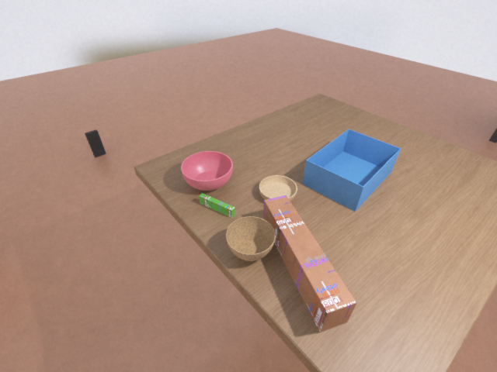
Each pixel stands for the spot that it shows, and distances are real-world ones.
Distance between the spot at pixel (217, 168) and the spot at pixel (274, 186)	14.6 centimetres
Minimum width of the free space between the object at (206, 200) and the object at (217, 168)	1.0 centimetres
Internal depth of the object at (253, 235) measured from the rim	4.2 centimetres
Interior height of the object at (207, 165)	4.3 centimetres
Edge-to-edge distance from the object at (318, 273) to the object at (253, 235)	0.5 centimetres
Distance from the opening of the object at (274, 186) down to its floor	1.6 centimetres
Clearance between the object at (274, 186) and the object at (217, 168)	6.6 centimetres
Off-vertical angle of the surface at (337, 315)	0°
